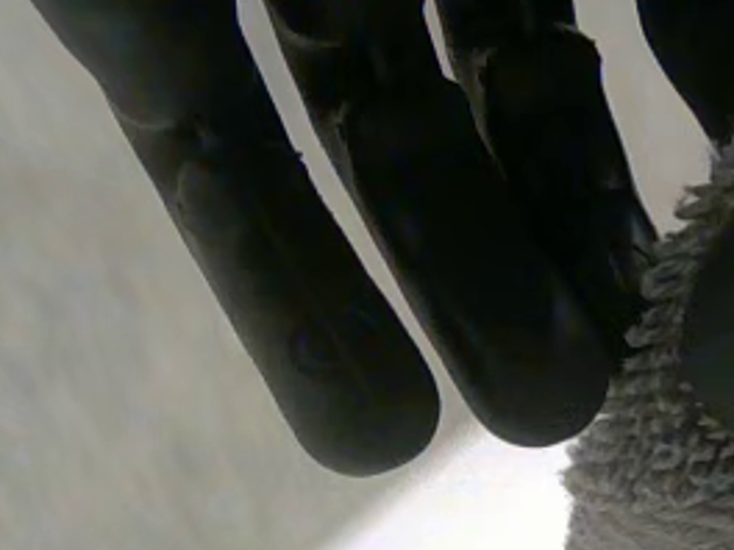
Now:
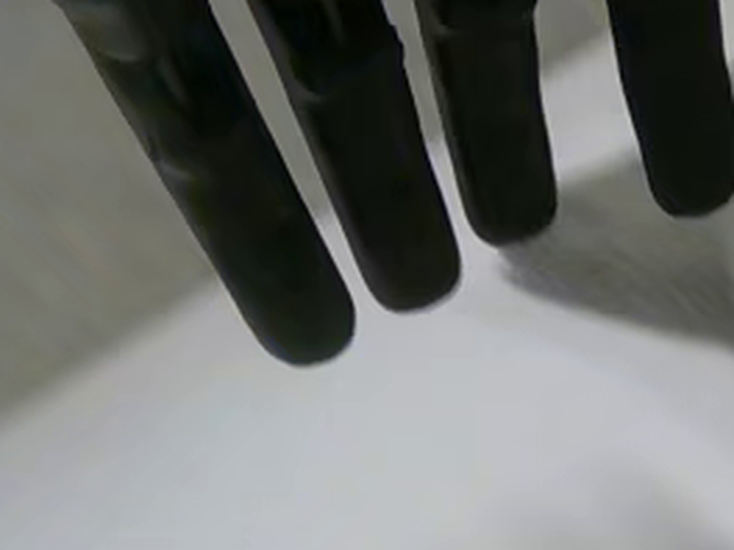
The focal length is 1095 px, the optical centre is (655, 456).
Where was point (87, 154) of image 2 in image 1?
[105, 512]
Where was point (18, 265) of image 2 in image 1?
out of view
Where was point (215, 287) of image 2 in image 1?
out of view
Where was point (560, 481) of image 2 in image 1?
out of view
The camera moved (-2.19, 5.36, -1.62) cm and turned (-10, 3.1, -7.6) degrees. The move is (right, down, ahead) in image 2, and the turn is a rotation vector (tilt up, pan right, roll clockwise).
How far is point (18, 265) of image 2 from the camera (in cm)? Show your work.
Same point in image 1: out of view, so can't triangulate
Estimated depth ≈ 62.2 cm
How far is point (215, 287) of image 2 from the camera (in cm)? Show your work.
Same point in image 1: out of view, so can't triangulate
Estimated depth ≈ 66.2 cm
